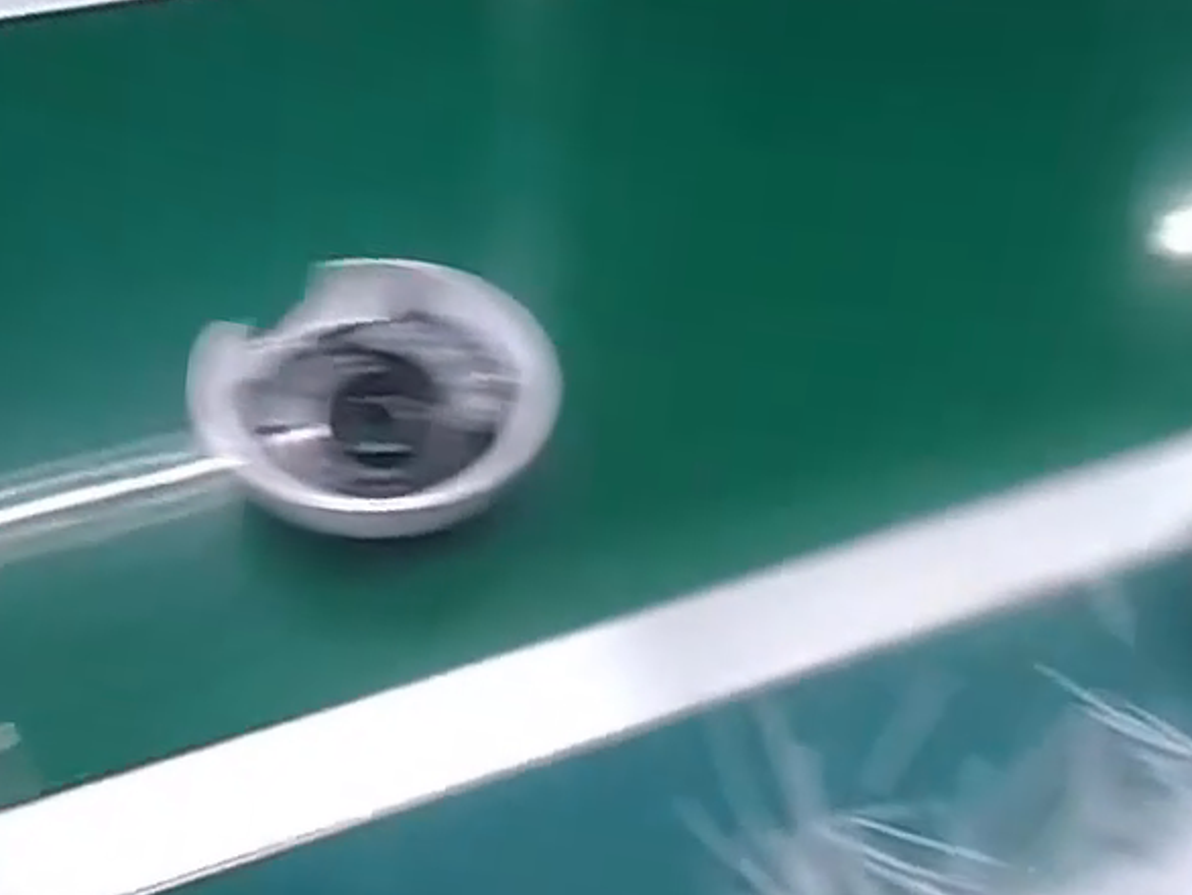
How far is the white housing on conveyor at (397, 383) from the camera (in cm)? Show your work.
Endpoints: (185, 400), (562, 400)
True size ≈ 14.0 cm
Size in pixels = 562 − 185 = 377 px
Focal length ≈ 1270 px
Distance from the camera = focal length × true size / size in pixels = 1270 × 14.0 / 377 = 47.2 cm
